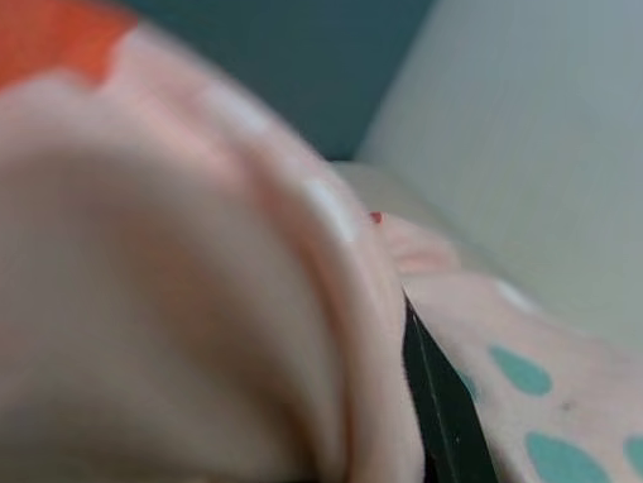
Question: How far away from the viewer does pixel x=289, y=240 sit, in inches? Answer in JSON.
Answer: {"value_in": 2.5}

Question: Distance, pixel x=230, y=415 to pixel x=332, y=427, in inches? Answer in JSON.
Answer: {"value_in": 0.5}

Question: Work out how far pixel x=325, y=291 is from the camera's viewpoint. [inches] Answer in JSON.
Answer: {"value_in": 2.5}

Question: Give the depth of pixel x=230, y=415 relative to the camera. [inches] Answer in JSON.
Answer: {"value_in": 2.6}

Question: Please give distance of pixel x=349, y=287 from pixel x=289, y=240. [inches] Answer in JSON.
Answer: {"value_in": 0.4}

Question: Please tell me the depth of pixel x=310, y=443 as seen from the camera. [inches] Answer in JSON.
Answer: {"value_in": 2.6}

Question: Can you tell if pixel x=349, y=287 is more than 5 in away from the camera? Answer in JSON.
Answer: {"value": false}

